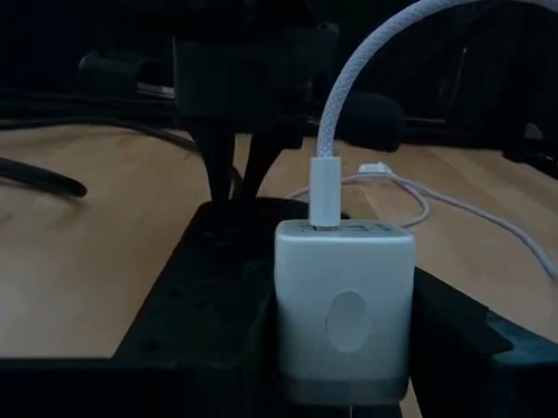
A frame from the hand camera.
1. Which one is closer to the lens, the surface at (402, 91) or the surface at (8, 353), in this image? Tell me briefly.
The surface at (8, 353) is closer.
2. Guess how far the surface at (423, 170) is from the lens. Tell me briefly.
About 41.6 centimetres from the camera.
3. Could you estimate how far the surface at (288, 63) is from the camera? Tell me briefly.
I'd estimate 16.1 centimetres.
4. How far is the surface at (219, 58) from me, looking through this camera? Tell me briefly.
That's 16.5 centimetres.
